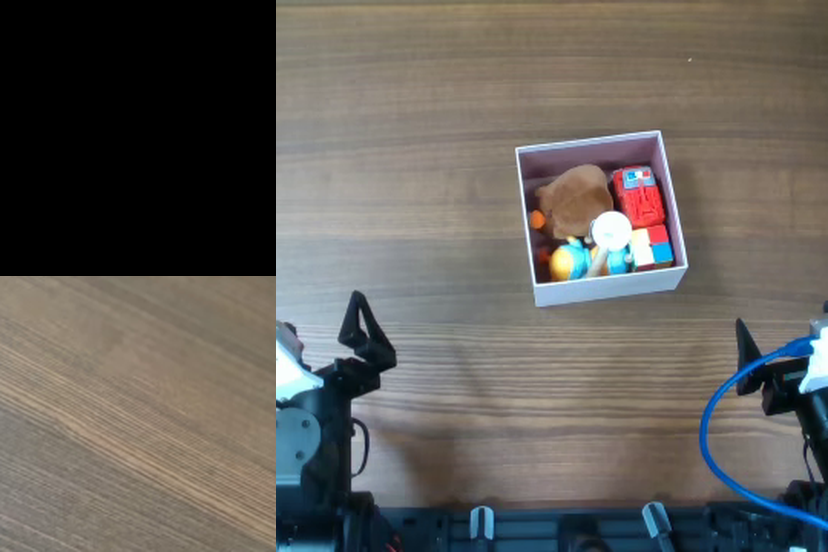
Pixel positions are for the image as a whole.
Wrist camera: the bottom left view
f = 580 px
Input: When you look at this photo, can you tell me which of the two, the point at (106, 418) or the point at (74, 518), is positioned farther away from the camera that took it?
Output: The point at (106, 418)
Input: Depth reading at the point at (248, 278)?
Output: 49.7 centimeters
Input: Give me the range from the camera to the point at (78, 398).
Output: 33.3 centimeters
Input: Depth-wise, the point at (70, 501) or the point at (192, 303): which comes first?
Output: The point at (70, 501)
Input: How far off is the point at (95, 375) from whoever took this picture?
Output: 35.0 centimeters
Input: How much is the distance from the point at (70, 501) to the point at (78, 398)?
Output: 6.7 centimeters
